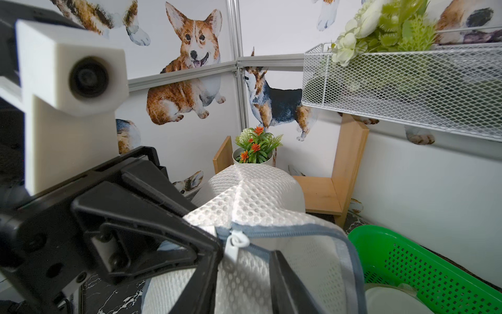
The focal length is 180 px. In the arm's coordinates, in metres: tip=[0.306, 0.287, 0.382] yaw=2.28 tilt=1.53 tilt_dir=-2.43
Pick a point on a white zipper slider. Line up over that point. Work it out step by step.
White zipper slider: pixel (238, 240)
Going straight down, the gripper lands at: (244, 259)
Gap right in the picture ≈ -0.002 m
Gap up in the picture ≈ 0.001 m
Picture right, in the arm's axes = (cos(yaw), sin(yaw)) = (cos(2.28), sin(2.28)) = (-0.651, 0.759)
Picture up, in the arm's axes = (-sin(yaw), cos(yaw)) = (-0.759, -0.651)
Move = gap right × picture right + gap up × picture up = -0.002 × (-0.651, 0.759) + 0.001 × (-0.759, -0.651) = (0.001, -0.002) m
Target = tip + move = (0.306, 0.287) + (0.001, -0.002) = (0.307, 0.285) m
Length of the move = √(0.001² + (-0.002)²) = 0.002 m
Lined up to begin with (within 0.02 m)? 0.002 < 0.02, so yes
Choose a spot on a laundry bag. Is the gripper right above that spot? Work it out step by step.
Laundry bag: pixel (250, 202)
Going straight down, the gripper lands at: (244, 259)
Gap right in the picture ≈ 0.005 m
Gap up in the picture ≈ 0.018 m
Picture right, in the arm's axes = (cos(yaw), sin(yaw)) = (cos(2.28), sin(2.28)) = (-0.651, 0.759)
Picture up, in the arm's axes = (-sin(yaw), cos(yaw)) = (-0.759, -0.651)
Move = gap right × picture right + gap up × picture up = 0.005 × (-0.651, 0.759) + 0.018 × (-0.759, -0.651) = (-0.017, -0.008) m
Target = tip + move = (0.306, 0.287) + (-0.017, -0.008) = (0.289, 0.279) m
Length of the move = √((-0.017)² + (-0.008)²) = 0.019 m
Lined up (within 0.02 m)? 0.019 < 0.02, so yes
